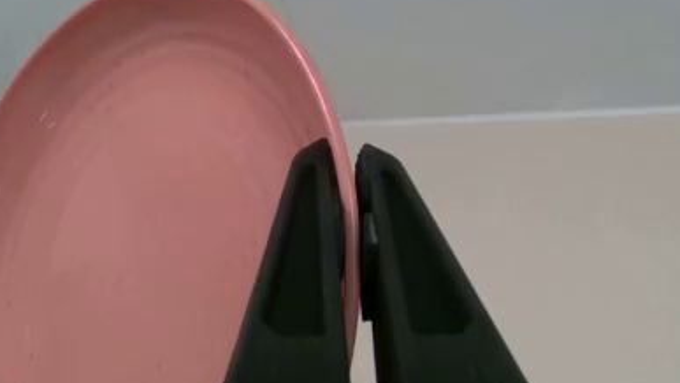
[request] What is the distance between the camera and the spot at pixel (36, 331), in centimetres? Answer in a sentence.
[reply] From the viewpoint of this photo, the spot at pixel (36, 331) is 18.0 cm away.
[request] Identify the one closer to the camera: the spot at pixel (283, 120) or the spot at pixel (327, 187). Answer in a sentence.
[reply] The spot at pixel (283, 120) and the spot at pixel (327, 187) differ in depth, and the closer of them is the spot at pixel (327, 187).
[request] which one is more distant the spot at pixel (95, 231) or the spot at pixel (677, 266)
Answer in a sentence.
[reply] As for the spot at pixel (95, 231) and the spot at pixel (677, 266), the farther away is the spot at pixel (677, 266).
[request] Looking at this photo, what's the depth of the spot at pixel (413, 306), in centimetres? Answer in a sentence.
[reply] In this image, the depth of the spot at pixel (413, 306) is roughly 8.7 cm.
